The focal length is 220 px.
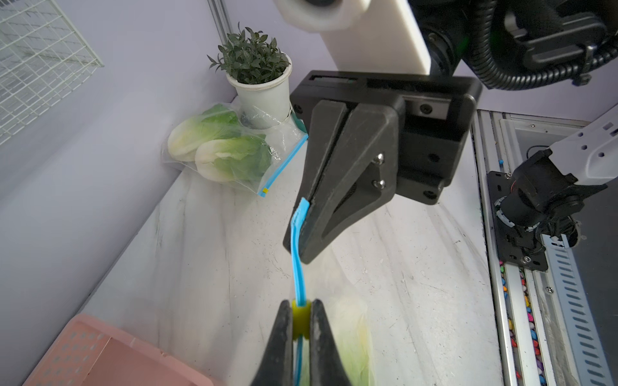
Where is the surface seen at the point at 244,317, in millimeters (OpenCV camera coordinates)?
(-105, 210, 382)

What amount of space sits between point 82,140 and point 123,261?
23.3 centimetres

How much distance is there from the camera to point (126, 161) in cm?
46.1

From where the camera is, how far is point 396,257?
0.417 m

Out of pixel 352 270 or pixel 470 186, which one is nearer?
pixel 352 270

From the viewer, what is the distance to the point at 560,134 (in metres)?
0.547

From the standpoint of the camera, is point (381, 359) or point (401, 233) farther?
point (401, 233)

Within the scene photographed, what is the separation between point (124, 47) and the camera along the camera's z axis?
1.359ft

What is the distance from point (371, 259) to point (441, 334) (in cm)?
14.9

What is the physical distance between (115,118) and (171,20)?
249mm

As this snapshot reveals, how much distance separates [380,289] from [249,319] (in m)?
0.238

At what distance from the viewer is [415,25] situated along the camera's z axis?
10.4 centimetres

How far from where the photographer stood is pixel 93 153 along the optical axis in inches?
15.81

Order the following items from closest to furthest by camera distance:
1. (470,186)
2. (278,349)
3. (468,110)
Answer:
(278,349) < (468,110) < (470,186)

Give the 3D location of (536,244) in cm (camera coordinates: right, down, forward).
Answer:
(42.9, 9.4, 39.8)

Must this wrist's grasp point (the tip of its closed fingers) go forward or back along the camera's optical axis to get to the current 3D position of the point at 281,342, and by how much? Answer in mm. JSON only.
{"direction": "back", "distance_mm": 25}

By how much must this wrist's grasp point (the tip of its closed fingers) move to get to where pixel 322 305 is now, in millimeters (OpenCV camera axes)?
(7, -6, -6)

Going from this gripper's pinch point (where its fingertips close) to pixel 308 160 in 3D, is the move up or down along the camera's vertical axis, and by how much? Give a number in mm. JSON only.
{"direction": "up", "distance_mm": 67}

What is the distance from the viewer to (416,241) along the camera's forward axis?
0.430m

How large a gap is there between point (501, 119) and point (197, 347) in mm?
867

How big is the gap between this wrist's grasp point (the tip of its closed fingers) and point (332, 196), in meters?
0.054

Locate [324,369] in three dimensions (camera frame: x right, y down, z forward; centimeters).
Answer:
(0.6, 4.7, 6.1)

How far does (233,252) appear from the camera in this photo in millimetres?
447

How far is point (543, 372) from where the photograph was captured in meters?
0.318

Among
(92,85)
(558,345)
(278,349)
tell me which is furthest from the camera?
(92,85)

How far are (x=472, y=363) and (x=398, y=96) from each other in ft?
1.356
